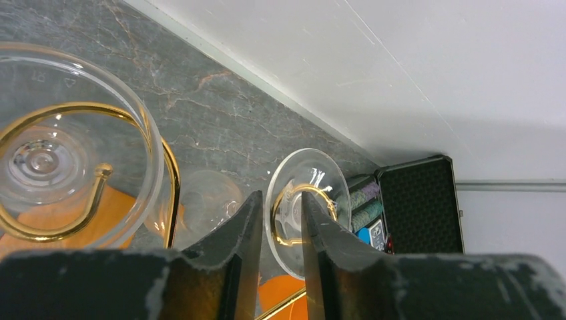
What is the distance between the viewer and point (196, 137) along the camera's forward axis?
0.47 metres

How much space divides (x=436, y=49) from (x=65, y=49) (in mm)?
508

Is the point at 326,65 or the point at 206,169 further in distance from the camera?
the point at 326,65

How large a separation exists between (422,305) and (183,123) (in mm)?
471

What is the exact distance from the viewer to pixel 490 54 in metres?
0.41

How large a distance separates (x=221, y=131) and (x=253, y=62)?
0.15m

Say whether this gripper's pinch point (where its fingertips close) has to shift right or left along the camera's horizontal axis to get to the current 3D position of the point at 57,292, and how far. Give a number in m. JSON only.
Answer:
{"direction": "left", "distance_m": 0.023}

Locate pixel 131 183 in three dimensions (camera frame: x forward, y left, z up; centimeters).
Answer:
(40.1, 21.7, -3.1)

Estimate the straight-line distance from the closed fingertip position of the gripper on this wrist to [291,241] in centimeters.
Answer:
2.4

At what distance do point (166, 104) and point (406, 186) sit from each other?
2.031 feet

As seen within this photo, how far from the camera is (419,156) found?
0.81 m

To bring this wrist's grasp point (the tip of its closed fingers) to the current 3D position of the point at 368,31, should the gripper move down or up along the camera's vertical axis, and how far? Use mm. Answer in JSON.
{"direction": "up", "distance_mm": 208}

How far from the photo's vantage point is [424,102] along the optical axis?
1.848ft

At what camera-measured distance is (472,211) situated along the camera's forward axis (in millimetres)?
893

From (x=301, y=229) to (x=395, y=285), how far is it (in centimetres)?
10.9

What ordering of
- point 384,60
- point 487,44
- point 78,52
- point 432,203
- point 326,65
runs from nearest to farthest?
1. point 78,52
2. point 487,44
3. point 384,60
4. point 326,65
5. point 432,203

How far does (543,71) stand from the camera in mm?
423

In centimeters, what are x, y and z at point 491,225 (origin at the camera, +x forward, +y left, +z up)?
(84.7, -60.5, -19.0)

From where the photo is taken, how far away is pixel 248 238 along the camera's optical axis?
0.288 ft

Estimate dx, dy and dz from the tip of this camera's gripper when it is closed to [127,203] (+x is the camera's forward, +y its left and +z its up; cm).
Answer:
(23.2, 21.0, -3.8)

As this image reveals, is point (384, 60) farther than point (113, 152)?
Yes

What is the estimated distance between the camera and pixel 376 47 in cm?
44.6

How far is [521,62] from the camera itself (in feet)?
1.36

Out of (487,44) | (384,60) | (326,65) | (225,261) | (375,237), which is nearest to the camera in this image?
(225,261)

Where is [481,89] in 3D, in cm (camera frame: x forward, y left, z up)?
(48.8, -33.1, 12.3)

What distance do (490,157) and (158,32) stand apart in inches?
31.15

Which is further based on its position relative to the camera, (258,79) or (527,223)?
(527,223)
